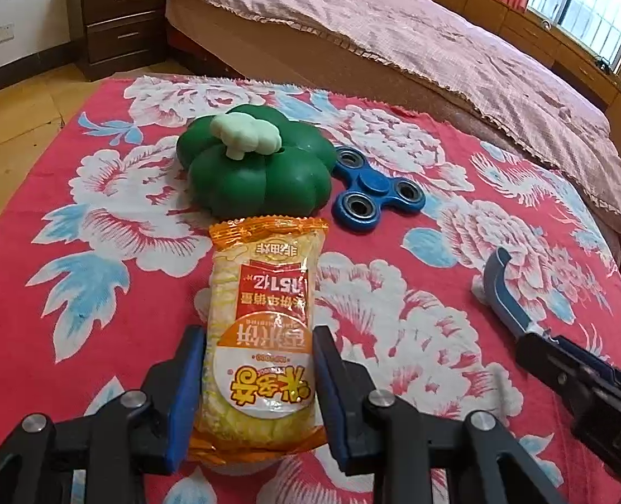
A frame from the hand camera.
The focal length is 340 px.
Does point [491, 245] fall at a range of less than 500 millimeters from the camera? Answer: yes
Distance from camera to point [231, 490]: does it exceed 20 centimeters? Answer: no
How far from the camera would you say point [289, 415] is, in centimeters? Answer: 10.1 centimeters
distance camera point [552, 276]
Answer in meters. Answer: 0.231 meters
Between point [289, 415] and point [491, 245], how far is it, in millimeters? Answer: 197 millimeters
